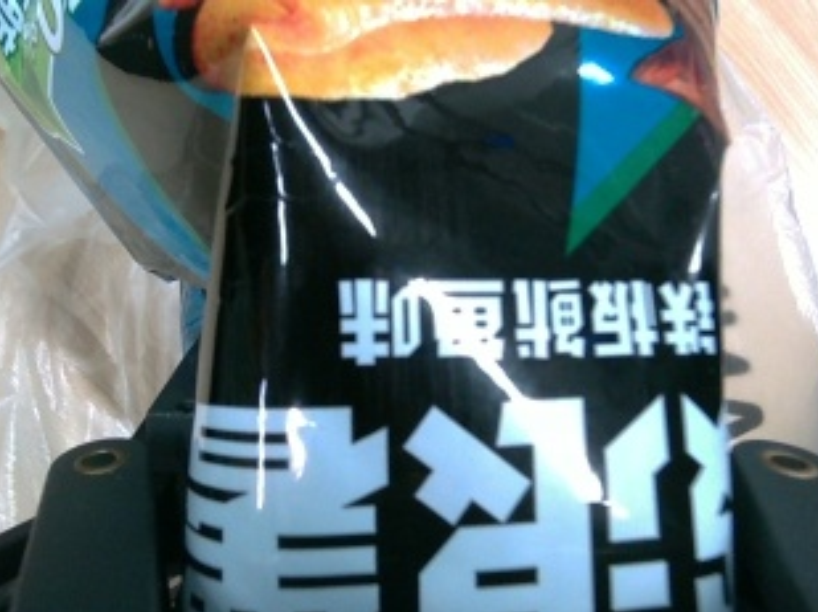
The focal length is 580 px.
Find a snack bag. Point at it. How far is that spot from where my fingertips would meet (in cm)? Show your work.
Where the fingertips would meet: at (399, 351), depth ≈ 11.2 cm
Snack bag: at (461, 443), depth ≈ 5.7 cm
Ahead = object depth - fingertip depth = 5.7 - 11.2 = -5.5 cm
Right of the fingertips ≈ 0.2 cm
Down from the fingertips ≈ 0.6 cm
Total distance = √(ahead² + right² + down²) = √((-5.5)² + 0.2² + 0.6²) = 5.5 cm
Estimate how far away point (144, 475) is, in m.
0.07
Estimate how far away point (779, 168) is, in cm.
20.2
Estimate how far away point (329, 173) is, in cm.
5.6
